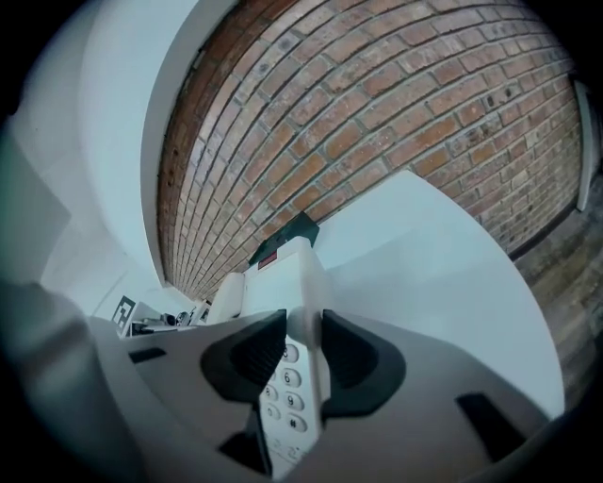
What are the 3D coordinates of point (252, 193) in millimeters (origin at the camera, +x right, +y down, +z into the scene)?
(-180, -170, 481)

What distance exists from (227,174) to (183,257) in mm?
999

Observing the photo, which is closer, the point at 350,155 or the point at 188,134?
the point at 350,155

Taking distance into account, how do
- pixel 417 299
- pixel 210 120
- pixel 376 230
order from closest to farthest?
1. pixel 417 299
2. pixel 376 230
3. pixel 210 120

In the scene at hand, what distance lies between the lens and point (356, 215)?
1.154 ft

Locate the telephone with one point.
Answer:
(283,274)

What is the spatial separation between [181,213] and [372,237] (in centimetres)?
92.5

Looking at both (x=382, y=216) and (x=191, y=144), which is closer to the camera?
(x=382, y=216)

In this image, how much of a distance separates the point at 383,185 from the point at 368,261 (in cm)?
24.3

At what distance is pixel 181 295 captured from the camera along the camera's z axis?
6.225ft

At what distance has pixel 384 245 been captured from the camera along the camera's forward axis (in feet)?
0.765

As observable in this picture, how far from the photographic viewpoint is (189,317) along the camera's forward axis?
1502 mm

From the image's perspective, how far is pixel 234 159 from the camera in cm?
41.4

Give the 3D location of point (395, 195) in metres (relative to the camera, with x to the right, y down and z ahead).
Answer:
(0.211, -0.104, 0.287)

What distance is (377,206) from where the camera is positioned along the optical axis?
312 millimetres

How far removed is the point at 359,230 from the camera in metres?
0.307

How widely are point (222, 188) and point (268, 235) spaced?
0.265 m

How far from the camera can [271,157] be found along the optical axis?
0.386 metres
